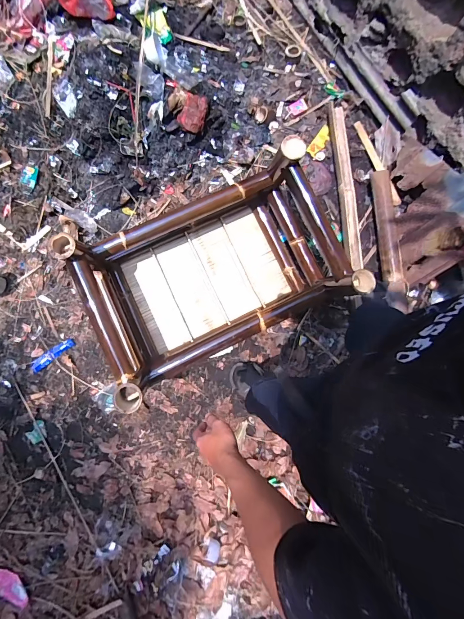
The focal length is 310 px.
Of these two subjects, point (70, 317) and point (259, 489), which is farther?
point (70, 317)

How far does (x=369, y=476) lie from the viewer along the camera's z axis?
0.208 metres

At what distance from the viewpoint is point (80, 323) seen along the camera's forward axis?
130.6cm

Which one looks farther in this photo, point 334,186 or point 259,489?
point 334,186

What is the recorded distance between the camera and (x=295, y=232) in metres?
1.251

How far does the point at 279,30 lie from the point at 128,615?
269.8 centimetres

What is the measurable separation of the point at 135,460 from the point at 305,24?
2.224 meters

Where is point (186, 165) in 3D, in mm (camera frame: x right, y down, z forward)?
(-213, -667, 1351)

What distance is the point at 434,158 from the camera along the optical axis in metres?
1.298

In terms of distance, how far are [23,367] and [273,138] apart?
148.0 cm

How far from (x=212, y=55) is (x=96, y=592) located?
2455 mm

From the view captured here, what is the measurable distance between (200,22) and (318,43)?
23.91 inches

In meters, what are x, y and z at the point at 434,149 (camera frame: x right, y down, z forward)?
(0.836, -0.681, 1.309)

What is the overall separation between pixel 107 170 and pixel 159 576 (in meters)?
1.692

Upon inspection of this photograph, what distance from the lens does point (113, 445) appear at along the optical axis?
4.476 feet

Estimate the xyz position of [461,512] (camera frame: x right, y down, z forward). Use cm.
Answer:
(10.0, 8.7, 16.3)

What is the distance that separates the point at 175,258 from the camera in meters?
1.317

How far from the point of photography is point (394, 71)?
50.15 inches

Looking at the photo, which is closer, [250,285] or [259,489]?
[259,489]

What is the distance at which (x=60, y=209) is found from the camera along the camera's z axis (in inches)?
49.62

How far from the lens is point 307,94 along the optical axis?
1394 mm
